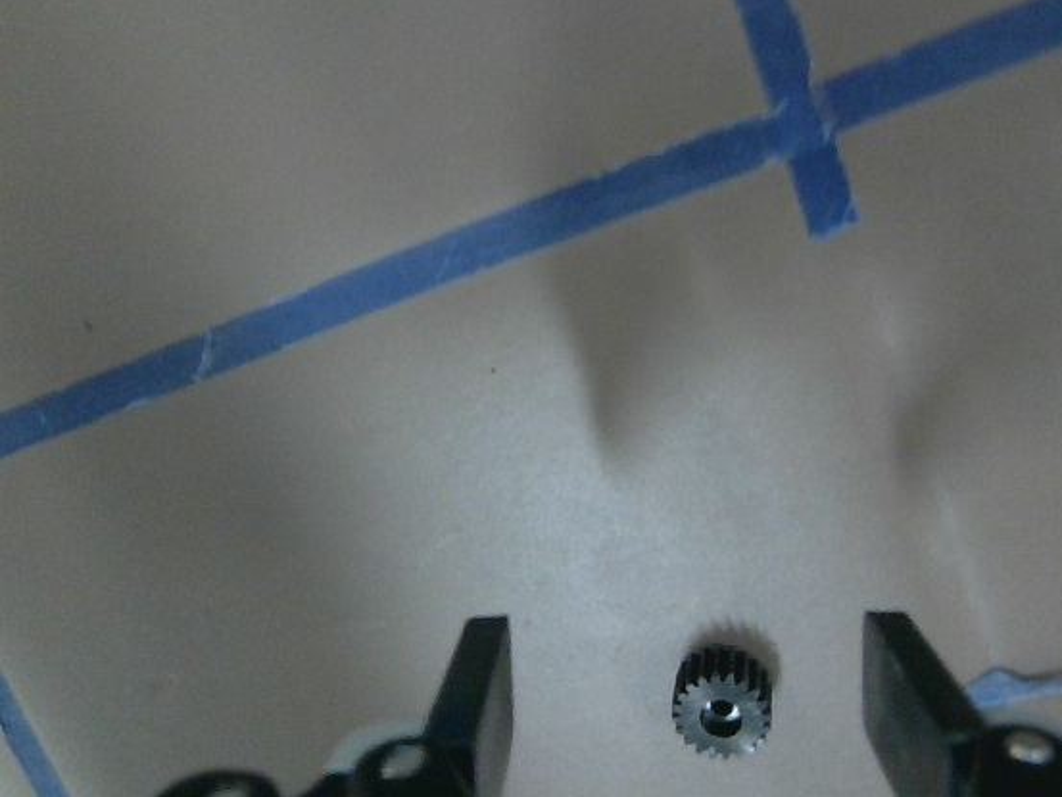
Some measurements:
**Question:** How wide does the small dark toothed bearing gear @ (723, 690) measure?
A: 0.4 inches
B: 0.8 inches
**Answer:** B

